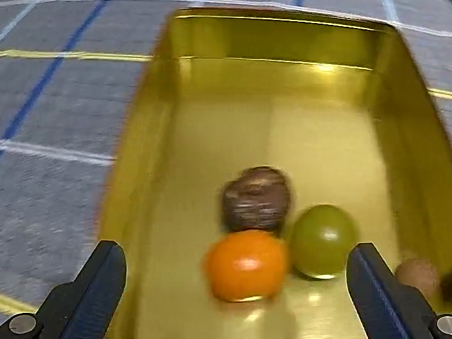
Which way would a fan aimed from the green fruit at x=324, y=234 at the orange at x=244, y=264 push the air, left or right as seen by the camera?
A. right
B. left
B. left
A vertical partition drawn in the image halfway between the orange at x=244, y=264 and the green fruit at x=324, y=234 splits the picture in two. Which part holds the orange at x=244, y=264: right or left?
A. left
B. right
A. left
